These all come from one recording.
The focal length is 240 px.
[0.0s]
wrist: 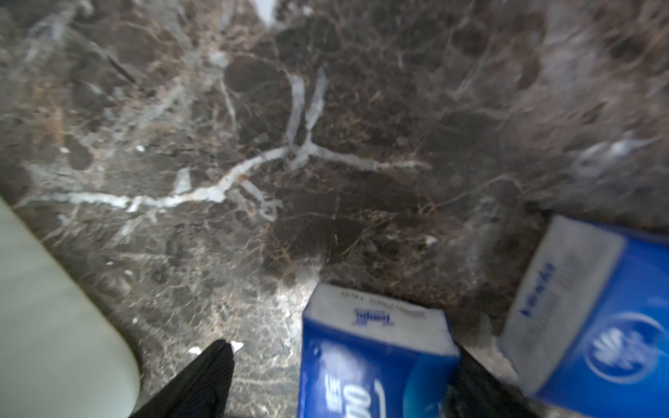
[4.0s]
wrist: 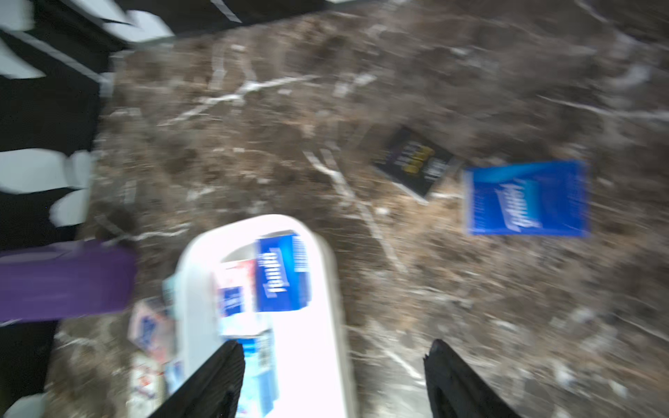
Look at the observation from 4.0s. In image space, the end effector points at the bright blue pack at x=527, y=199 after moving up.
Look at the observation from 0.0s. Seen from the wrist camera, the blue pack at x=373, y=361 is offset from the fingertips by 1.3 cm right.
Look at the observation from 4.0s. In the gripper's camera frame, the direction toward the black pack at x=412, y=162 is up.
